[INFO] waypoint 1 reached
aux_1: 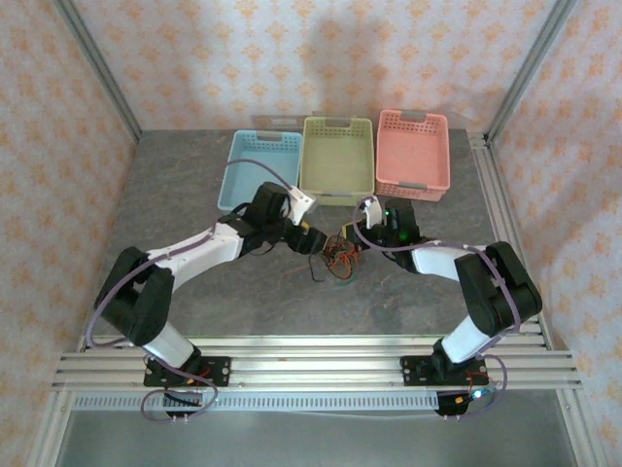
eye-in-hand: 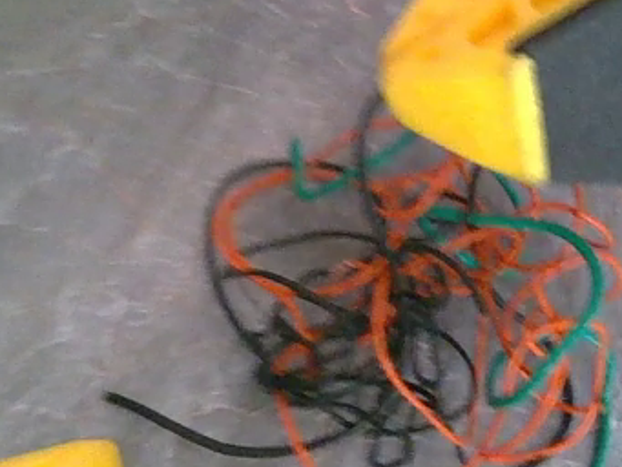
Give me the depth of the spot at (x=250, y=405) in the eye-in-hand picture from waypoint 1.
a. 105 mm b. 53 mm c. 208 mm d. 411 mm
c
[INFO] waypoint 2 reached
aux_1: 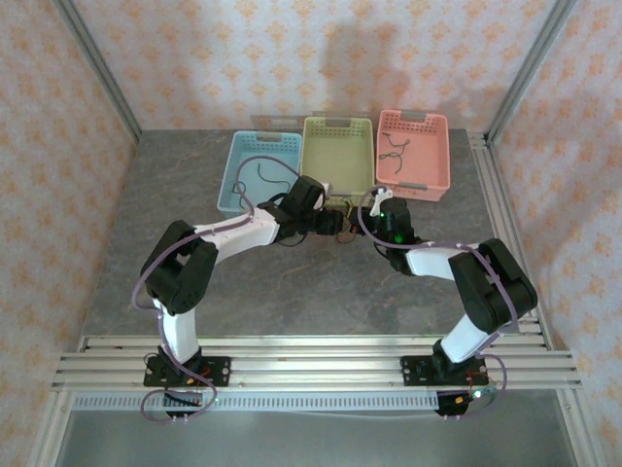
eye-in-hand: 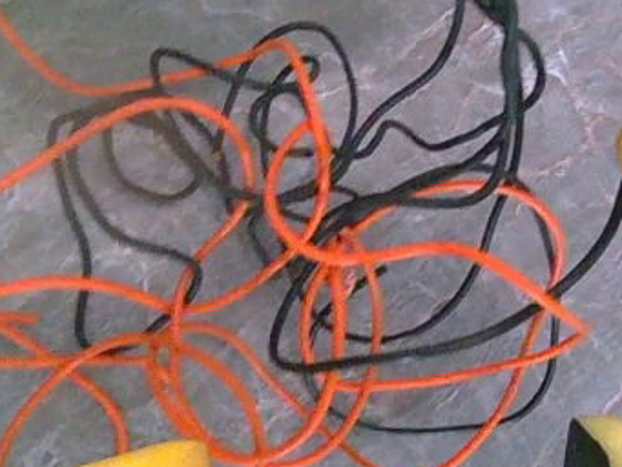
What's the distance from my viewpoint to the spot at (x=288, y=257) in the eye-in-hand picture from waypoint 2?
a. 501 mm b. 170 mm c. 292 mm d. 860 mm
b
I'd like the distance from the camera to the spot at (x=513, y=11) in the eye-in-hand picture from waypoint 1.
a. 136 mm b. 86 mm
a
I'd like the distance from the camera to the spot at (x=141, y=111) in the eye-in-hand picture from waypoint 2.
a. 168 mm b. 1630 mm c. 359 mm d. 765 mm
a
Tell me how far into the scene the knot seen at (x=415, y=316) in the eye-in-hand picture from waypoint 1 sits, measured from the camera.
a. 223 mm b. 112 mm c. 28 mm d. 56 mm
a
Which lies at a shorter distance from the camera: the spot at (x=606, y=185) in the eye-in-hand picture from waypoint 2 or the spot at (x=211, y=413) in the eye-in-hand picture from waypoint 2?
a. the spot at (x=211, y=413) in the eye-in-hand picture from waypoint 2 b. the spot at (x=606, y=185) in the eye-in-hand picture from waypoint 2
a
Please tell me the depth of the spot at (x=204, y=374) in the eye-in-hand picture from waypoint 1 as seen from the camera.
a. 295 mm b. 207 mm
b
